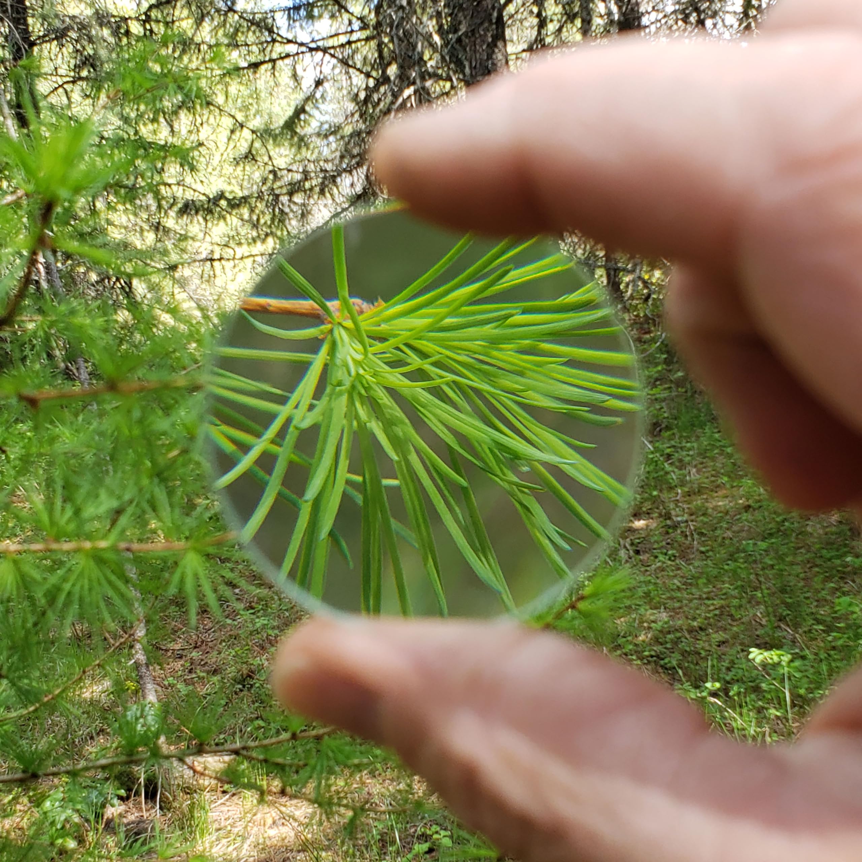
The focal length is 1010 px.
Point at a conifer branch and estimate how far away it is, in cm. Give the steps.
Position in the image: (108, 389)
Edges: (19, 397), (202, 382)
Apparent size = sqrt((202 - 19)^2 + (397 - 382)^2) = 184 px
Real size ≈ 6.5 cm
Distance = focal length * real size / apparent size = 1010 * 6.5 / 184 = 35.7 cm
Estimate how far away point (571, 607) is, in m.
0.393
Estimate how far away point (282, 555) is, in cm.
32.5
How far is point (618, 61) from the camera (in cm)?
25.8
